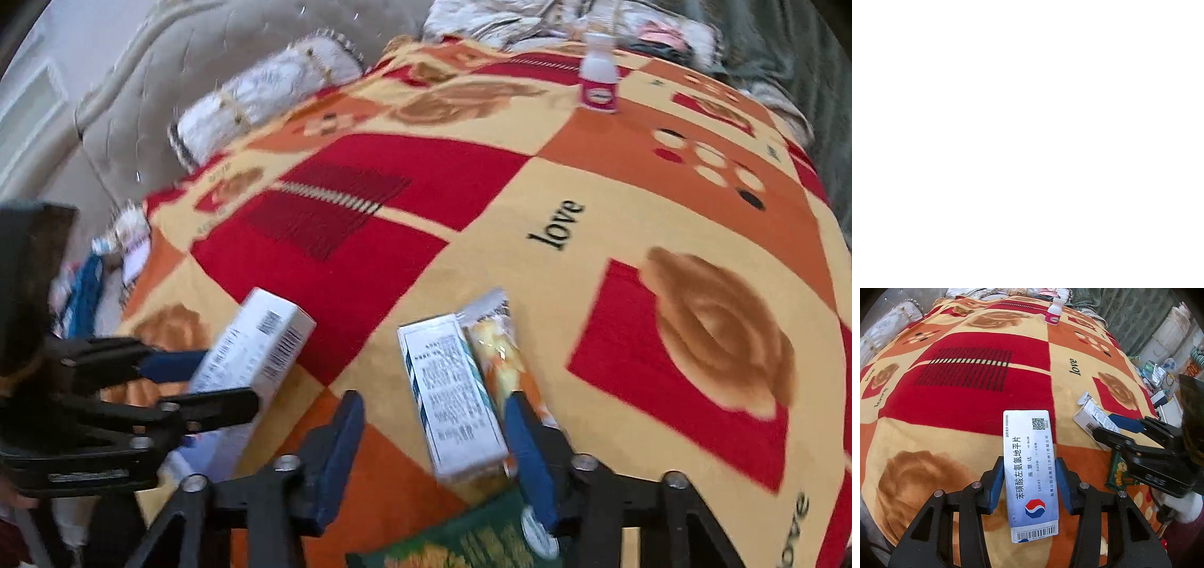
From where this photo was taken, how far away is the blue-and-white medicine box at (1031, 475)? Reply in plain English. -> The depth of the blue-and-white medicine box at (1031, 475) is 4.1 inches.
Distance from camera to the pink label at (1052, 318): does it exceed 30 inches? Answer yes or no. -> No.
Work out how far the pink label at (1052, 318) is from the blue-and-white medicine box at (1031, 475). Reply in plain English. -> Taking depth into account, the pink label at (1052, 318) and the blue-and-white medicine box at (1031, 475) are 18.1 inches apart.
